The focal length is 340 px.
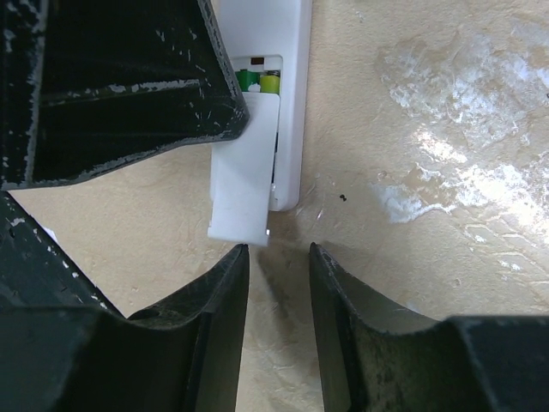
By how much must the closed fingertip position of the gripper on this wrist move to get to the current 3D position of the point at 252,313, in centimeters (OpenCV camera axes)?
(-1.3, 3.2, 1.4)

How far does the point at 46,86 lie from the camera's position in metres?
0.07

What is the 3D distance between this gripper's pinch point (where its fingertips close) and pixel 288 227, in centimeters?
1.3

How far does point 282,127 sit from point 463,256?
3.50 inches

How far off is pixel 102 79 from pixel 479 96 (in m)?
0.13

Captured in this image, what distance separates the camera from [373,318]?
69 mm

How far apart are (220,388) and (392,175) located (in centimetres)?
10.3

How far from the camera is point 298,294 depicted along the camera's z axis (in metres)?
0.16

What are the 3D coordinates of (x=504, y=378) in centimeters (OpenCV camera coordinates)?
(2.0, 1.5, 3.0)

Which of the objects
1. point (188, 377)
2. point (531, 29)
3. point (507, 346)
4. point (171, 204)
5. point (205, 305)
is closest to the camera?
point (507, 346)

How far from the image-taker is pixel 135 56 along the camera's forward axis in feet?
0.26

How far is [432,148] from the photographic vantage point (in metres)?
0.14

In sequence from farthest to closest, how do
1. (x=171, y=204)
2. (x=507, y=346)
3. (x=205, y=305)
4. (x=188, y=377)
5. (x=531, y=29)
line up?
(x=171, y=204) → (x=531, y=29) → (x=205, y=305) → (x=188, y=377) → (x=507, y=346)

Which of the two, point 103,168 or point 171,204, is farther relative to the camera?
point 171,204

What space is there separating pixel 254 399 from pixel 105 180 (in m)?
0.14

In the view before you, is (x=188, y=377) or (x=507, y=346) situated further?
(x=188, y=377)

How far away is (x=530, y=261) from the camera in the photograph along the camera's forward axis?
0.13m

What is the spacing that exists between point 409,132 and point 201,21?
91mm

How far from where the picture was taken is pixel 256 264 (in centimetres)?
16.1

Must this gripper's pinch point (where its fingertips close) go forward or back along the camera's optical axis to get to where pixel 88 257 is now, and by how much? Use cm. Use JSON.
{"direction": "forward", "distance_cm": 4.2}

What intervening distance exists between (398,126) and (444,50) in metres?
0.03

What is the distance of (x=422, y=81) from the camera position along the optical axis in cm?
13.5

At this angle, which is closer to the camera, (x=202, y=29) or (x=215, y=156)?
(x=202, y=29)

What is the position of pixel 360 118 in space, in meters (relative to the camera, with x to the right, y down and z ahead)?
(0.034, -0.040, 0.143)

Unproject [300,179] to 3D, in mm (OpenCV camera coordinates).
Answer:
(8, -14, 149)

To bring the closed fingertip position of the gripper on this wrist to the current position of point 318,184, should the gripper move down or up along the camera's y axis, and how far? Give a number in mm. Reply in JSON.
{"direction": "up", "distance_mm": 30}

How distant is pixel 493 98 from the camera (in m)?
0.13
